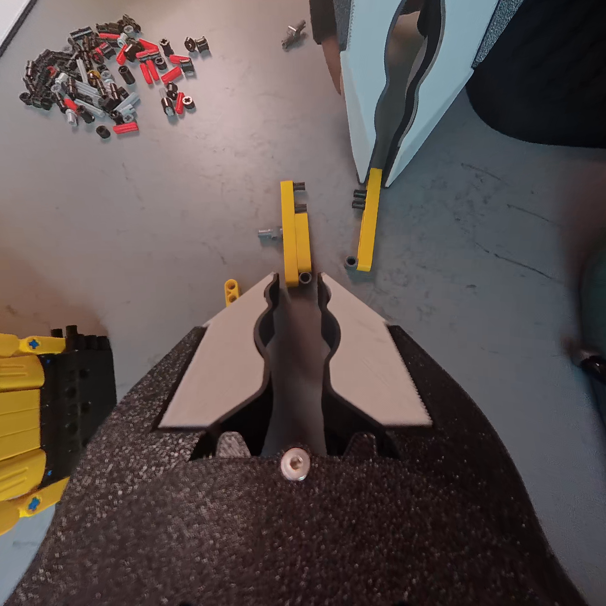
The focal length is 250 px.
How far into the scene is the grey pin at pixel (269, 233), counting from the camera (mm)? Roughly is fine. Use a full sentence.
The photo places the grey pin at pixel (269, 233) at a depth of 160 millimeters.
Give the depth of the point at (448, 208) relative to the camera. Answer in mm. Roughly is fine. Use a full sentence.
The depth at the point at (448, 208) is 167 millimeters.
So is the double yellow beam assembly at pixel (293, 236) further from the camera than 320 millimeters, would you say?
no
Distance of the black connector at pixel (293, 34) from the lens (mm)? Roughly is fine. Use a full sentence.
The black connector at pixel (293, 34) sits 193 millimeters from the camera.
